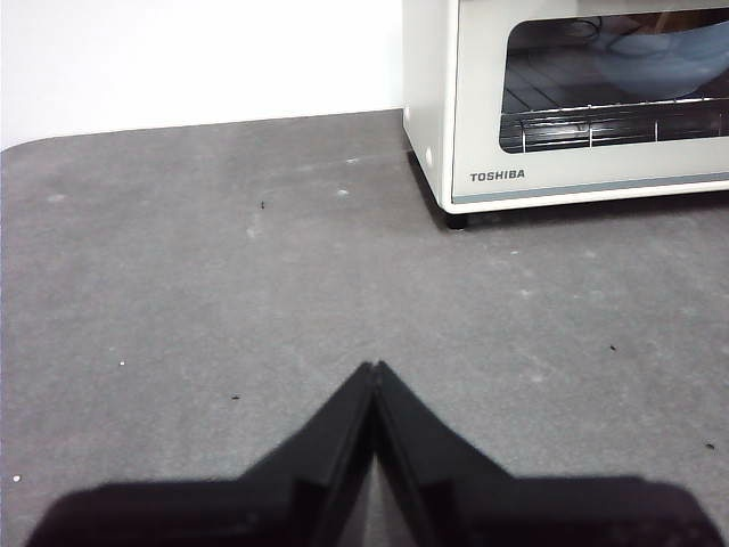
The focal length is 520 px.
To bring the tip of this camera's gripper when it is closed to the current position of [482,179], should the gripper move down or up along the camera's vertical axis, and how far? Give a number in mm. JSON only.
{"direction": "up", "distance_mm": 99}

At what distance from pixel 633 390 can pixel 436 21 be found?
258 millimetres

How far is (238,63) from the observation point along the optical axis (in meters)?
0.641

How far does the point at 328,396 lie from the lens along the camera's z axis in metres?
0.280

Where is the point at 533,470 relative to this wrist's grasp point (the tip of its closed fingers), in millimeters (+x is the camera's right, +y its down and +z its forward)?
(72, 59, 113)

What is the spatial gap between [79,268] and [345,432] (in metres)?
0.381

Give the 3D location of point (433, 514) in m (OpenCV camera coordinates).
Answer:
(0.007, 0.029, 0.064)

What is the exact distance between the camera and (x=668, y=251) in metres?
0.383

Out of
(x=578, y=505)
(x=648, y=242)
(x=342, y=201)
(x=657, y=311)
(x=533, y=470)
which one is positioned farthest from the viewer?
(x=342, y=201)

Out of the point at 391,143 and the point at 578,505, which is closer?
the point at 578,505

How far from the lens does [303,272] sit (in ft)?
1.254

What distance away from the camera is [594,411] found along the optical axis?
263 mm

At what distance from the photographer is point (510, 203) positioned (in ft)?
1.276

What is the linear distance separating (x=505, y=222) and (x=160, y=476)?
0.312 m

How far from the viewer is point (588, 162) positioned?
1.258 feet

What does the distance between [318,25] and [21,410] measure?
0.526 meters

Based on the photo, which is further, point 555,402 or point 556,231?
point 556,231

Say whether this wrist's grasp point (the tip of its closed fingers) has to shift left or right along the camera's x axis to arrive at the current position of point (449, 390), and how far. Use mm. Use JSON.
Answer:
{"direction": "right", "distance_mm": 40}

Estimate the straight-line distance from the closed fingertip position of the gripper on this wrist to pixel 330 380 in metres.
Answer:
0.171

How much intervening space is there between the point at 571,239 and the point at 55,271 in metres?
0.397

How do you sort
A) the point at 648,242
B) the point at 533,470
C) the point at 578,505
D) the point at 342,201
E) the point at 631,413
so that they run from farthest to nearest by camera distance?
the point at 342,201 → the point at 648,242 → the point at 631,413 → the point at 533,470 → the point at 578,505

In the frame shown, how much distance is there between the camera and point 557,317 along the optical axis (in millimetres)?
326

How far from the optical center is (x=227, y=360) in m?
0.306

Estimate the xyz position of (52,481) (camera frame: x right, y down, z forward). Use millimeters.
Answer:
(-151, 97, 244)

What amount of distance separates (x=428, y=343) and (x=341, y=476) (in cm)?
23.3

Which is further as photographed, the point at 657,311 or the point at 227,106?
the point at 227,106

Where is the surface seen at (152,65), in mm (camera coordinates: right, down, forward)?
(-268, -253, 631)
